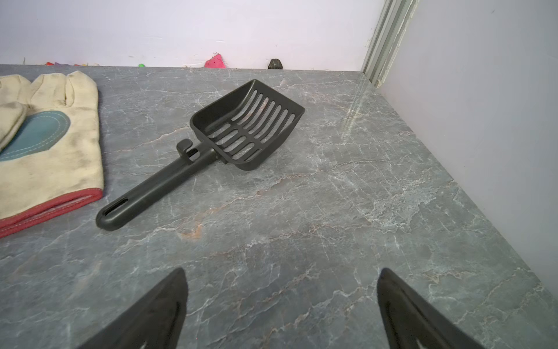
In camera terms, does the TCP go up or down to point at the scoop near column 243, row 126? up
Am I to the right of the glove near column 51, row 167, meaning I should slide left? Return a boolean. True
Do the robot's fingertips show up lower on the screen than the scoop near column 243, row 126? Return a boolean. True
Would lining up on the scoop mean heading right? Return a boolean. False
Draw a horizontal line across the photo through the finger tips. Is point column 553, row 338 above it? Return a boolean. False
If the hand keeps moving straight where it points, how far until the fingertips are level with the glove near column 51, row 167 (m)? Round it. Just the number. 0.11
